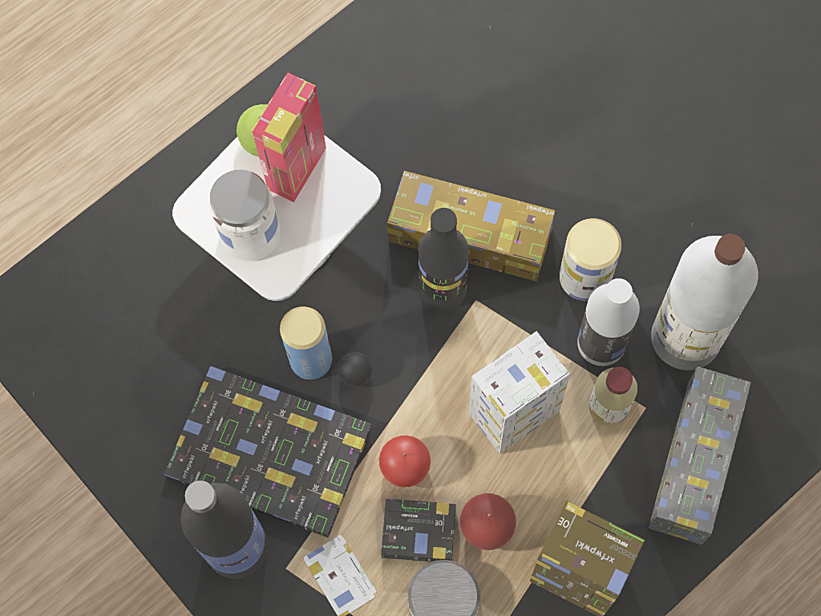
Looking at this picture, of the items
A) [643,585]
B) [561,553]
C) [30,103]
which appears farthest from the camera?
[30,103]

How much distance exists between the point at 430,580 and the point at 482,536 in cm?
8.0

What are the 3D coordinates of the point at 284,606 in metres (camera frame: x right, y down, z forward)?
(-0.150, 0.355, 1.812)

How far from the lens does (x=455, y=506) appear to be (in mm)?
1820

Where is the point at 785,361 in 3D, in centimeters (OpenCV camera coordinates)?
(46.8, 6.7, 189.9)

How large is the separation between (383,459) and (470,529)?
0.437 ft

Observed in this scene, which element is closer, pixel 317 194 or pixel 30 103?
pixel 317 194

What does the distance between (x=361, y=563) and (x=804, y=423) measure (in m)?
0.570

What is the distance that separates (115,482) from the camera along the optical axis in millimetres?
1865

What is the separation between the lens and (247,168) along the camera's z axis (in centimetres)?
187.9

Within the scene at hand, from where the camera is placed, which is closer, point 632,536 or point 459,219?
point 632,536

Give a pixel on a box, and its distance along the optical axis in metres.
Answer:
(418, 530), 1.810 metres

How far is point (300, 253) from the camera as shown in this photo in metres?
1.841

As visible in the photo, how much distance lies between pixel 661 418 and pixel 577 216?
0.286 meters

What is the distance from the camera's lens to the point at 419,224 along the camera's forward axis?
6.230ft

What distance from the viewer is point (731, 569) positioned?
101.59 inches

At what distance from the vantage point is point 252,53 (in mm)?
2916

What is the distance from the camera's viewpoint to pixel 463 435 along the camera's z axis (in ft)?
6.155
